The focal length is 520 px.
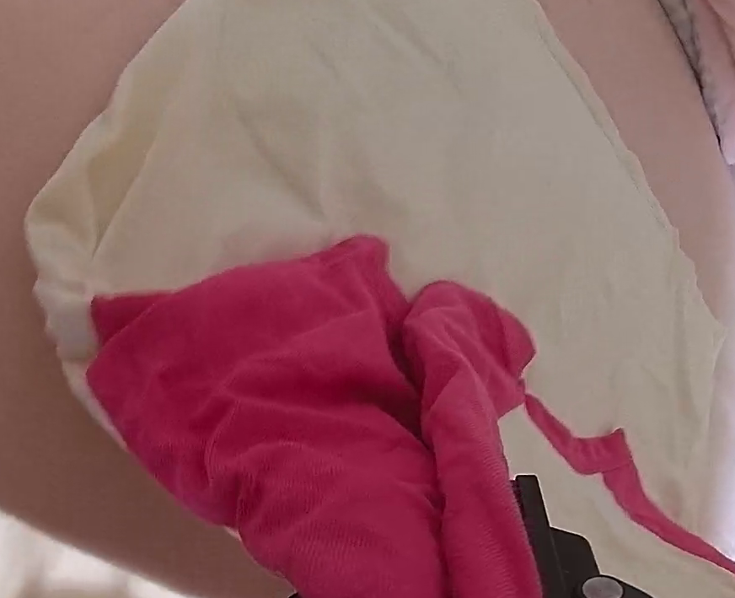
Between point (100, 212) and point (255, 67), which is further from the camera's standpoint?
point (255, 67)

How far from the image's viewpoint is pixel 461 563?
2.83 inches

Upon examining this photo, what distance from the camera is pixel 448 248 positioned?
24.4cm

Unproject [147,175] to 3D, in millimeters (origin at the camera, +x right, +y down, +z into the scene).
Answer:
(-74, -41, 159)

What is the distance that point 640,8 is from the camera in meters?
0.53

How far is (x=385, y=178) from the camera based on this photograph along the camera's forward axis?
226 millimetres

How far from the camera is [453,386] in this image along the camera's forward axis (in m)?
0.11

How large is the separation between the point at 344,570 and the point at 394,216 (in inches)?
6.82

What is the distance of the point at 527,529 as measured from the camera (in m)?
0.09

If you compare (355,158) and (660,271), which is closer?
(355,158)

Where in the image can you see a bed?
[15,56]

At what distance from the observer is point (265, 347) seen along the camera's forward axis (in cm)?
11.7

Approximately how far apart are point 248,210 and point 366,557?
0.14m

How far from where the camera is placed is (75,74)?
14.8cm

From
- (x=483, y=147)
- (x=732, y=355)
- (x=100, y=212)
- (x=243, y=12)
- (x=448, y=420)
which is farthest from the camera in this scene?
(x=732, y=355)

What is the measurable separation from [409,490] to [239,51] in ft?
0.58

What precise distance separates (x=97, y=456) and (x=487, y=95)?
0.871ft

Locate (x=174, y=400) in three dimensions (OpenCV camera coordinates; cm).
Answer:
(-4.5, 2.2, 11.3)
